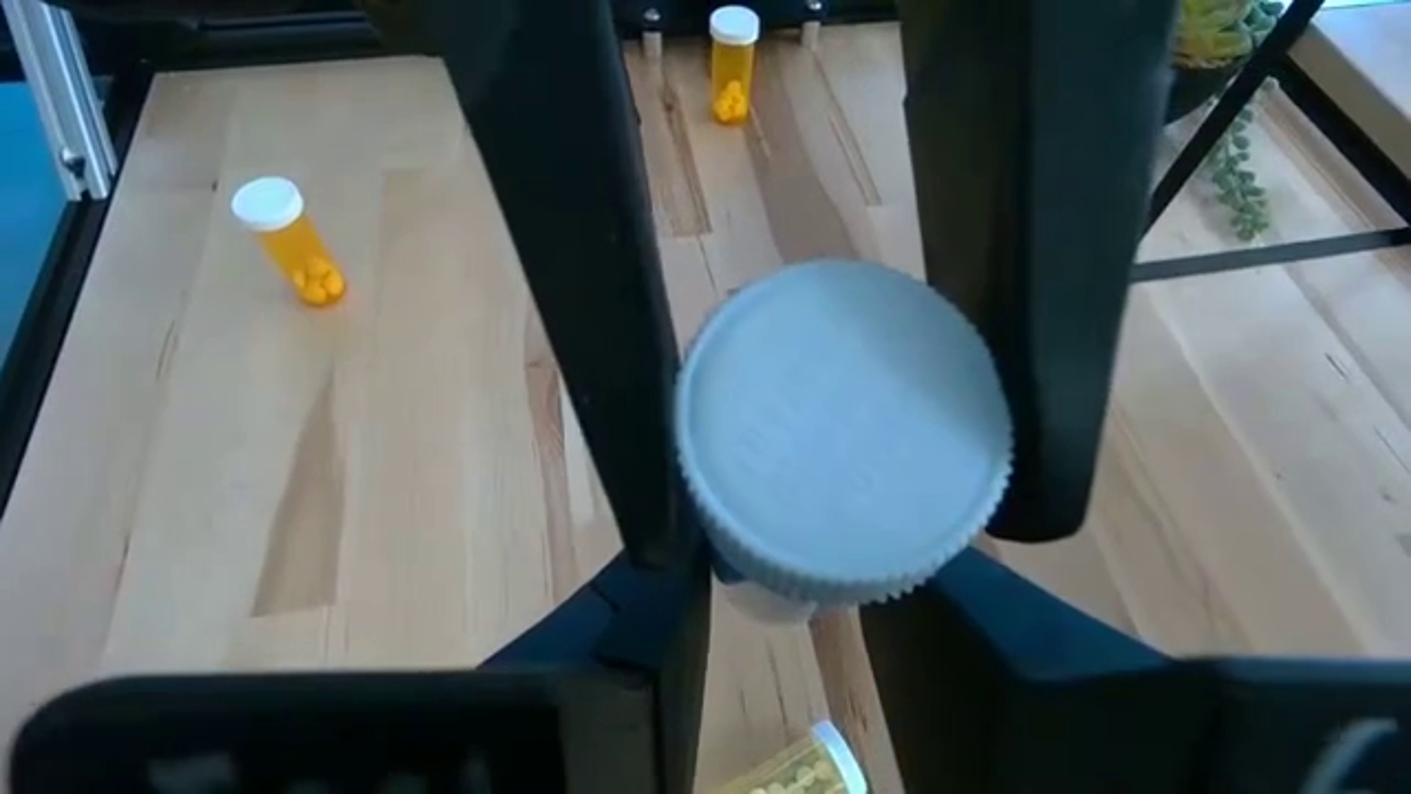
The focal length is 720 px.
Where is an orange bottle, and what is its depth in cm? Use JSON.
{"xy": [294, 239], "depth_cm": 31.5}
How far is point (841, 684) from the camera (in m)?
0.273
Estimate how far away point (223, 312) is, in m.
0.345
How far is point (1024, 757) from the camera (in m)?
0.056
